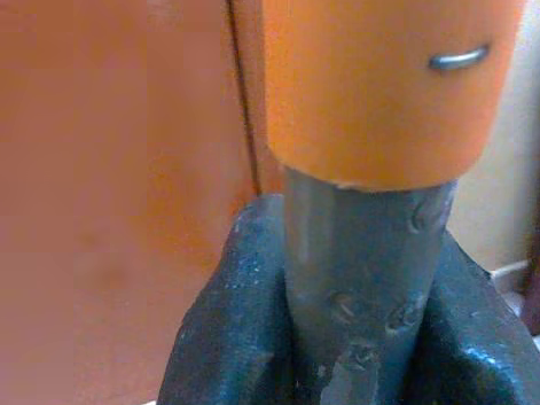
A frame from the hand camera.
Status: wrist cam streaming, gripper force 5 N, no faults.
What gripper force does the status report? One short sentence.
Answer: The reported gripper force is 5 N.
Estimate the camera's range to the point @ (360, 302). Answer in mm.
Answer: 57 millimeters
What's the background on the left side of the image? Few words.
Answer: A plain reddish-orange panel
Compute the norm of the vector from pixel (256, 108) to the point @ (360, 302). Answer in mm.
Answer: 544 millimeters
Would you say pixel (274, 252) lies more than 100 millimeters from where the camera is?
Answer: no
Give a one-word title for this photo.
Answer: Closeup
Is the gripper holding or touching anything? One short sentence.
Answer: The dark fingers look to be at or around a grey cylindrical piece, but I can't tell for sure if they're gripping it.
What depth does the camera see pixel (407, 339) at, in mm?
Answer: 63 millimeters
